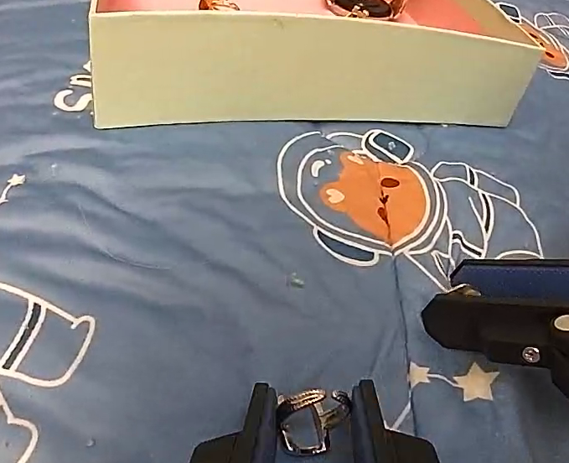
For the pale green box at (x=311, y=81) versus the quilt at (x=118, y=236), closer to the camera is the quilt.
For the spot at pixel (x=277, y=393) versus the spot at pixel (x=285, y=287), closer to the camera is the spot at pixel (x=277, y=393).
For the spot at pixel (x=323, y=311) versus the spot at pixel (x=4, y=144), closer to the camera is the spot at pixel (x=323, y=311).
